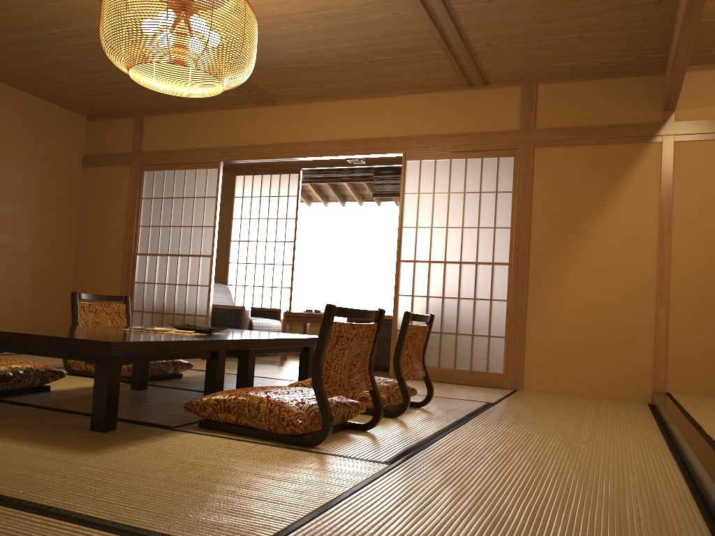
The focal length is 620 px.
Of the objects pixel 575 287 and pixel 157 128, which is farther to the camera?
pixel 157 128

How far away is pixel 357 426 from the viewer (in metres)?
2.74

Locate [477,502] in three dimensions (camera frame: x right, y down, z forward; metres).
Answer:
(0.34, 0.63, 1.77)

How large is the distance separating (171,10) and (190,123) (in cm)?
323

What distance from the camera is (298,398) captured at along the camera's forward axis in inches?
99.9

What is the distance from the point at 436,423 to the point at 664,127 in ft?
10.1

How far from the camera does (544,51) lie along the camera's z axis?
176 inches

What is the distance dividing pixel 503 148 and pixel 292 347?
251cm

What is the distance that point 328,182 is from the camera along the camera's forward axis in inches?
299

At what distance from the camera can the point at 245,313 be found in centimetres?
630

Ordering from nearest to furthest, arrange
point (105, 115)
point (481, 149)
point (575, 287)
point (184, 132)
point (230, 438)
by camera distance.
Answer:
point (230, 438), point (575, 287), point (481, 149), point (184, 132), point (105, 115)

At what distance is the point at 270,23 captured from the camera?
432cm

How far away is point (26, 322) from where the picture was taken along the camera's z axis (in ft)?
20.4

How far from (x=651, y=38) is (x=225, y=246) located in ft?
17.9

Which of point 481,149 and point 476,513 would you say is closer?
point 476,513

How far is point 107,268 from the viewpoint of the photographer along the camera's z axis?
6568 mm

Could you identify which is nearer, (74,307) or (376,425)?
(376,425)

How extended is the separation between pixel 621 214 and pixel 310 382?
9.27 ft

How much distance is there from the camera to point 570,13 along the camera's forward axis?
3922mm

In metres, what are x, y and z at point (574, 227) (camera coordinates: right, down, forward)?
(1.68, -0.41, 4.80)

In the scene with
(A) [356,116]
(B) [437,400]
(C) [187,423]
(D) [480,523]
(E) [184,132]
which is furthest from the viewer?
(E) [184,132]

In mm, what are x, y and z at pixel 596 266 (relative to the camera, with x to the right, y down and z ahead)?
(1823, -102, 4718)

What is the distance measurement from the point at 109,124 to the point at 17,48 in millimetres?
1677
